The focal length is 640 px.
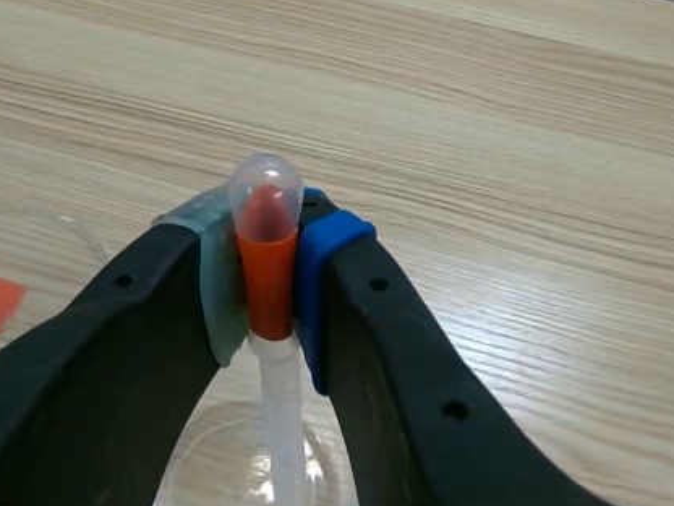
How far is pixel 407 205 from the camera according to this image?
289 millimetres

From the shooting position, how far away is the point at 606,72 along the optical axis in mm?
360

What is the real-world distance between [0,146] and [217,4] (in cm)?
14.8

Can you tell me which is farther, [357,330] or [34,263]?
[34,263]

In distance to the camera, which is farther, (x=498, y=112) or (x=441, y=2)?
(x=441, y=2)

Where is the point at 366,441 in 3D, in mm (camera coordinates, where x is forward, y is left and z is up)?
(84, -4, -24)

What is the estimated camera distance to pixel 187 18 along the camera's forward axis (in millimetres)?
347

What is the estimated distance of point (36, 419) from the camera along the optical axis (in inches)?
2.56

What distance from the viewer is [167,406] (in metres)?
0.096

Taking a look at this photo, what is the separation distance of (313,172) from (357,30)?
11.4 centimetres

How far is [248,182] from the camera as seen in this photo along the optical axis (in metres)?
0.098

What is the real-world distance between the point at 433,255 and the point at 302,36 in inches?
6.14

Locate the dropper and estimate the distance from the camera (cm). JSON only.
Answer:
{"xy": [260, 198], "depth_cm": 9.8}

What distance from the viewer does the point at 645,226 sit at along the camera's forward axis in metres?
0.297

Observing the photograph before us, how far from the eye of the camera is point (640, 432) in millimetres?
241

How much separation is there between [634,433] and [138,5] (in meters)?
0.324

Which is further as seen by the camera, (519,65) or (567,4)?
(567,4)

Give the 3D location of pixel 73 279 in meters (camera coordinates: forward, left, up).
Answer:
(0.250, 0.104, -0.010)
